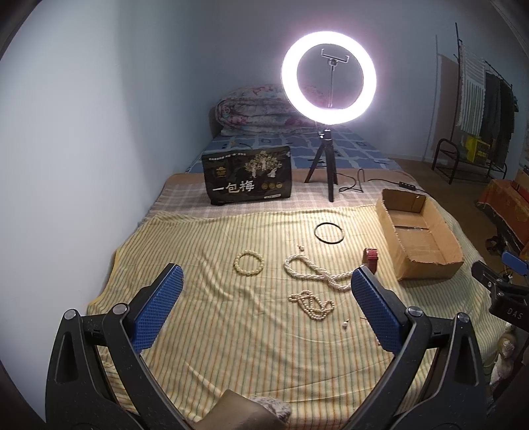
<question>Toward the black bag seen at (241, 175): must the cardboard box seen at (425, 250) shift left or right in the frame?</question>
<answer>left</answer>
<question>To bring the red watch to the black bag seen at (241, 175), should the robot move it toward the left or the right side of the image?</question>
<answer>left</answer>
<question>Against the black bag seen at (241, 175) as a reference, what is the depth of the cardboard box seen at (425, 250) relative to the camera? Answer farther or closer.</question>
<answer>closer</answer>
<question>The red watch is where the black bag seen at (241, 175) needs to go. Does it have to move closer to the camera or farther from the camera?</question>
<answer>closer</answer>
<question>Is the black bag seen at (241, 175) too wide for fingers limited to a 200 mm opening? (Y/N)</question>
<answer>N</answer>
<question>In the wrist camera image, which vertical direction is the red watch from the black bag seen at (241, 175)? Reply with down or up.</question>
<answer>down</answer>
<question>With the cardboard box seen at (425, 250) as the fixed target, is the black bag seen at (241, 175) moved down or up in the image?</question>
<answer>down</answer>
